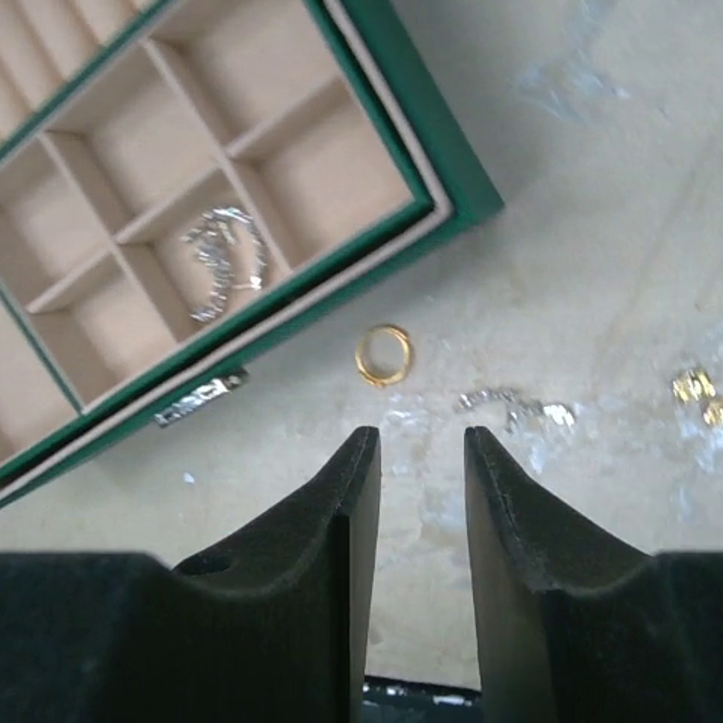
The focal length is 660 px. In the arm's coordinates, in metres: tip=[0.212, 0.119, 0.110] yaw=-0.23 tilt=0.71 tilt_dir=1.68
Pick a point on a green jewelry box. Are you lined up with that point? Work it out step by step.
Green jewelry box: at (18, 142)
Where the gripper would land if lowered straight down: (498, 350)
Gap right in the image ≈ -0.146 m
Gap up in the image ≈ 0.074 m
Image right, in the arm's axes = (cos(yaw), sin(yaw)) = (cos(-0.23), sin(-0.23)) = (0.974, -0.228)
Image up, in the arm's axes = (-sin(yaw), cos(yaw)) = (0.228, 0.974)
Move = gap right · image right + gap up · image up = -0.146 · (0.974, -0.228) + 0.074 · (0.228, 0.974) = (-0.125, 0.105) m
Target = tip + move = (0.212, 0.119) + (-0.125, 0.105) = (0.087, 0.224) m
Distance to move = √((-0.125)² + 0.105²) = 0.163 m
Lined up (within 0.02 m)? 0.163 ≥ 0.02, so no
